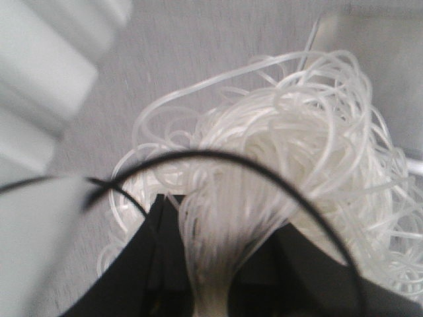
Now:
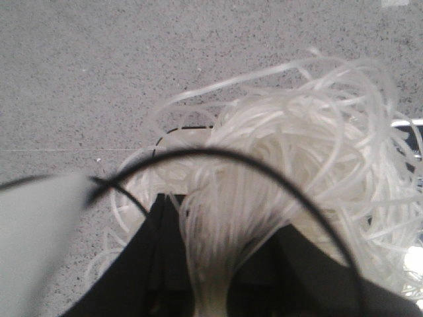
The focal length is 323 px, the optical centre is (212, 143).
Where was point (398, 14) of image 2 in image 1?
out of view
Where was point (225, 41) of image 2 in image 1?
out of view
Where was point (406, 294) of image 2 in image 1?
out of view
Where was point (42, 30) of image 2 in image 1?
out of view
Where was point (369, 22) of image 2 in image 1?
out of view
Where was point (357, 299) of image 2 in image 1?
on the gripper
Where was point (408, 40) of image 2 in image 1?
out of view
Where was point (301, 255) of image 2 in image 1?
on the gripper
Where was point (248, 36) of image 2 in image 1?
out of view
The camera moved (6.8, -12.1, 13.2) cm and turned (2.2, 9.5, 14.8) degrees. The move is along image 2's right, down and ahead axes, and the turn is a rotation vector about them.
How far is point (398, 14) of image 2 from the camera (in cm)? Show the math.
Match in image 1: out of view, so can't triangulate
Depth ≈ 25.5 cm
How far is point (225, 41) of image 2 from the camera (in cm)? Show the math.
Match in image 1: out of view, so can't triangulate
Depth ≈ 30.1 cm
